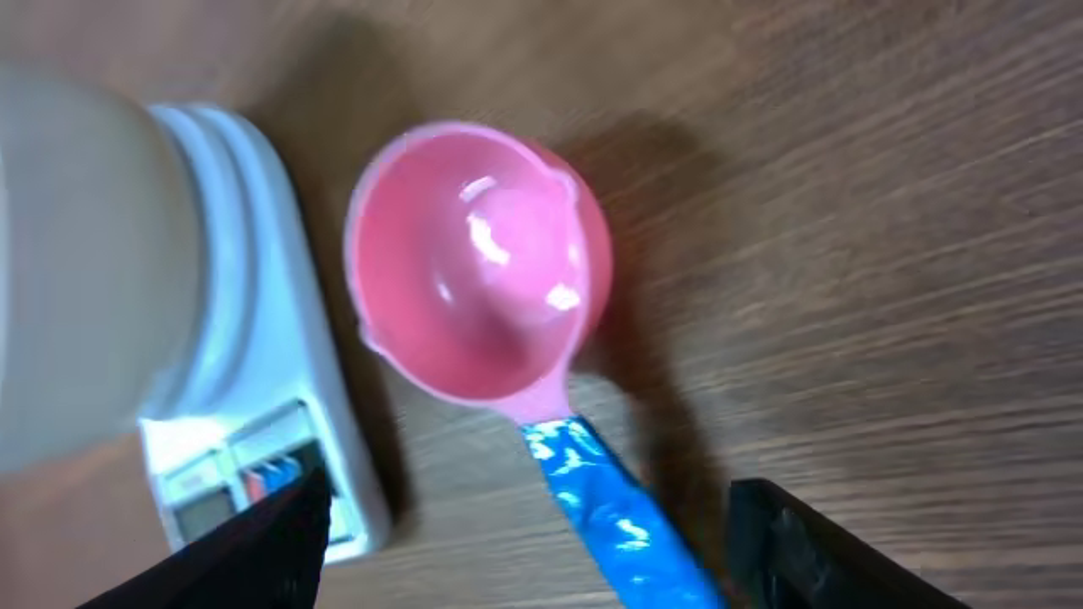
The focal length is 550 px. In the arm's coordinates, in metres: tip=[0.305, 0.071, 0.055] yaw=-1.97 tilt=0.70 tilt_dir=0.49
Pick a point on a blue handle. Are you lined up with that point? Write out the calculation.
Blue handle: pixel (610, 521)
Where the gripper would land if it went straight down: (669, 430)
Gap right in the image ≈ -0.007 m
Gap up in the image ≈ -0.019 m
Image right, in the arm's axes = (cos(yaw), sin(yaw)) = (cos(-1.97), sin(-1.97)) = (-0.389, -0.921)
Image up, in the arm's axes = (-sin(yaw), cos(yaw)) = (0.921, -0.389)
Move = gap right × image right + gap up × image up = -0.007 × (-0.389, -0.921) + (-0.019) × (0.921, -0.389) = (-0.015, 0.014) m
New position = tip + move = (0.305, 0.071) + (-0.015, 0.014) = (0.290, 0.085) m
Distance to move = √((-0.015)² + 0.014²) = 0.021 m
Lined up (within 0.02 m)? 0.021 ≥ 0.02, so no
